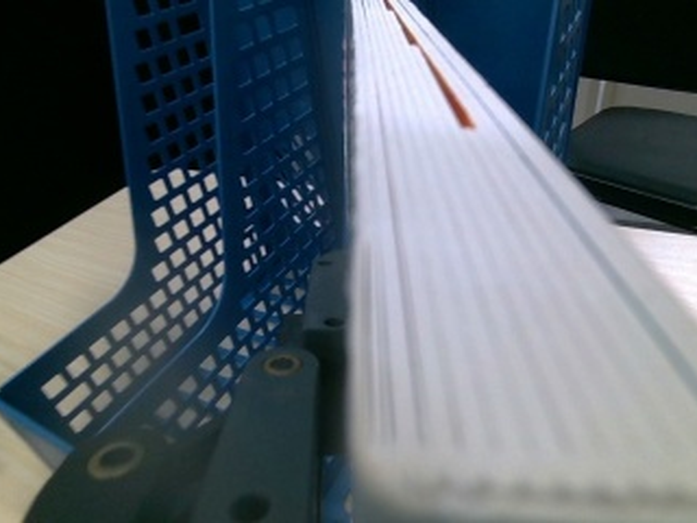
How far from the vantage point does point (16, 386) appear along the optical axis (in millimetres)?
272

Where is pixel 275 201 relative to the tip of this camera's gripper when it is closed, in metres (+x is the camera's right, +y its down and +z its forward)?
(-0.057, -0.046, 0.203)

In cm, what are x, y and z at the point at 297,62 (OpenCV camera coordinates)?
(-3.4, -13.1, 31.1)

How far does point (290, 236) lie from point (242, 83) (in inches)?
4.29

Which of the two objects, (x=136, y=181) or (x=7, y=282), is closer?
(x=136, y=181)

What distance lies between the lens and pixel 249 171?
0.295m

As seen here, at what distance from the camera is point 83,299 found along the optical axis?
0.475m

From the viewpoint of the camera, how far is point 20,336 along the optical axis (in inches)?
17.33

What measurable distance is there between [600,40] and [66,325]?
1014 mm

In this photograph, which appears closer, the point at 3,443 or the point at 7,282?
the point at 3,443

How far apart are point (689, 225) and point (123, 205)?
1.006 meters

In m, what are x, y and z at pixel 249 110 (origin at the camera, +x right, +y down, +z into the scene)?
(-0.060, -0.092, 0.286)

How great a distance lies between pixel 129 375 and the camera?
1.103 ft

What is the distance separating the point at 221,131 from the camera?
263 millimetres

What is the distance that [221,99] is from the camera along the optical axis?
259mm

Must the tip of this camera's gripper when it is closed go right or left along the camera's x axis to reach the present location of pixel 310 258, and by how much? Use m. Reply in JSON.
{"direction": "left", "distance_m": 0.038}

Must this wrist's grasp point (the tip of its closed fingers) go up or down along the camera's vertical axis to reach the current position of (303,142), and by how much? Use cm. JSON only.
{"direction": "up", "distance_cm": 9.0}

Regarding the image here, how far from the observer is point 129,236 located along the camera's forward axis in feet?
1.856

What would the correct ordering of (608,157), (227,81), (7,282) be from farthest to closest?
(608,157) > (7,282) > (227,81)

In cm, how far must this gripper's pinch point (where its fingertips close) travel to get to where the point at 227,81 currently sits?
19.8

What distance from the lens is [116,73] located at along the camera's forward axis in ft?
0.934

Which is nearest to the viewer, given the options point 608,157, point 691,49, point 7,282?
point 7,282

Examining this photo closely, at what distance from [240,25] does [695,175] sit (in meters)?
0.977

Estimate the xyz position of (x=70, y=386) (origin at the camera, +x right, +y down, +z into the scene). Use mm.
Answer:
(-179, 81, 302)

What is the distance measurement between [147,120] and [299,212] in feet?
0.386

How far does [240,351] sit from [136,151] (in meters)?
0.150

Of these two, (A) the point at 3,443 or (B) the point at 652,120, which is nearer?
(A) the point at 3,443
